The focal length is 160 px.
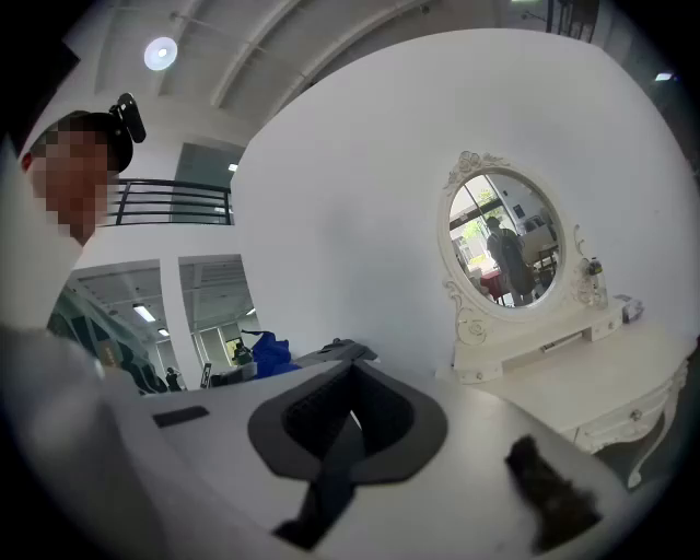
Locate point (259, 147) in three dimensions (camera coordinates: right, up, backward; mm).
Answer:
(-1099, 1604, -1527)

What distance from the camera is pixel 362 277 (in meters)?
0.892

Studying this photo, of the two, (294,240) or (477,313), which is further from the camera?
(294,240)

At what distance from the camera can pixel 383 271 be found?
817mm

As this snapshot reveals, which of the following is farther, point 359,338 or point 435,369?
point 359,338

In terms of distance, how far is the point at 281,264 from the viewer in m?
1.350

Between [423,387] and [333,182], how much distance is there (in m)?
1.112

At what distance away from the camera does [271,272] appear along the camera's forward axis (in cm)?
146.8

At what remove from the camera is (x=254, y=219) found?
5.320 ft

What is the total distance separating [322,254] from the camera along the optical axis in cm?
105.6

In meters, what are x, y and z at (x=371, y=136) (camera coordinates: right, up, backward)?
(0.118, 0.814, -0.758)

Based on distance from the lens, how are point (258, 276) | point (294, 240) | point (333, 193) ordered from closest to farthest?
point (333, 193), point (294, 240), point (258, 276)

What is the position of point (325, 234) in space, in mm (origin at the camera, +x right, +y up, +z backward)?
(-160, 285, -1021)

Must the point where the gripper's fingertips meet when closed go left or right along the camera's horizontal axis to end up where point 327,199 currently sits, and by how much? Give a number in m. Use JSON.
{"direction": "left", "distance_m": 0.139}

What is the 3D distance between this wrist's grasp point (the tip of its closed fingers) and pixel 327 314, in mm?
1006

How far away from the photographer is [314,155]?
1021 millimetres

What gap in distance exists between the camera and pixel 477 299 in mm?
561

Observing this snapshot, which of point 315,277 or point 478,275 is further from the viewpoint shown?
point 315,277

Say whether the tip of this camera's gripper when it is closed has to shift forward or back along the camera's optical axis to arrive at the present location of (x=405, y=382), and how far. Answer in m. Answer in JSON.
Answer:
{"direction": "back", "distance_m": 0.032}

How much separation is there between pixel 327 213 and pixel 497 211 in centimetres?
89.4

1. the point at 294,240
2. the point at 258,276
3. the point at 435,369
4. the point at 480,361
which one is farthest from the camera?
the point at 258,276

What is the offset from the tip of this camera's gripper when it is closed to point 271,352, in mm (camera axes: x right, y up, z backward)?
(-127, -72, -146)

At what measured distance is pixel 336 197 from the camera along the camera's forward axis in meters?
0.942

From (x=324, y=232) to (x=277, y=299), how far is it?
0.833 metres

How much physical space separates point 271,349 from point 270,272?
1390 mm

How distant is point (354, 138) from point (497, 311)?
1.166 m

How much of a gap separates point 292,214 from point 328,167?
458mm
